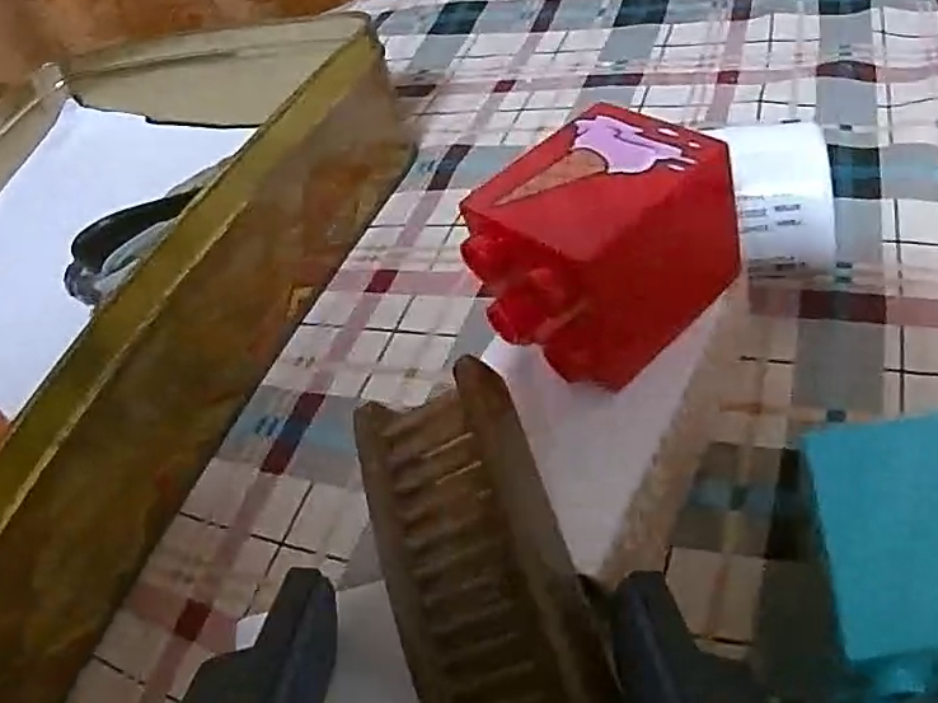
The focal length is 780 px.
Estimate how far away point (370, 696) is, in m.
0.116
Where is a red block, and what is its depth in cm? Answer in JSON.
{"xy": [604, 239], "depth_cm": 11.8}
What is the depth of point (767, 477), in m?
0.146
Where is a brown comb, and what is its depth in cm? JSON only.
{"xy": [498, 628], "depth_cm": 10.2}
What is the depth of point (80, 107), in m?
0.323
